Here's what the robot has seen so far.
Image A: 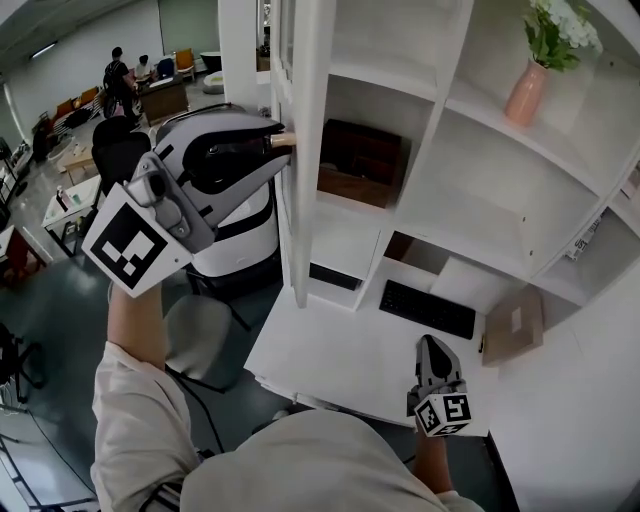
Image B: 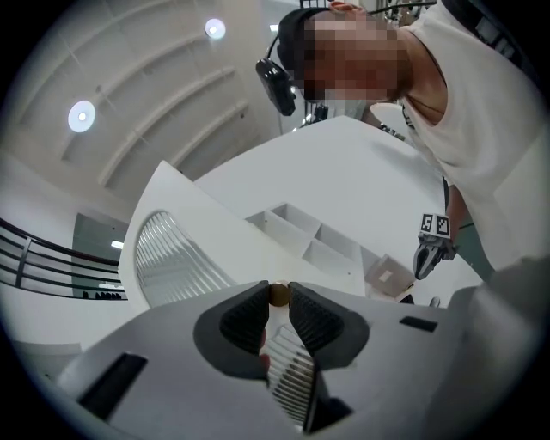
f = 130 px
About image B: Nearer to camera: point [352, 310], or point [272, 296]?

Point [352, 310] is nearer.

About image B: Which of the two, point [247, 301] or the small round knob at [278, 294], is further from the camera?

The small round knob at [278, 294] lies farther out.

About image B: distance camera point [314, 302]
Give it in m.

The camera is 0.071 meters from point [314, 302].

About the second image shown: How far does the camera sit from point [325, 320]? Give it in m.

Roughly 0.058 meters.

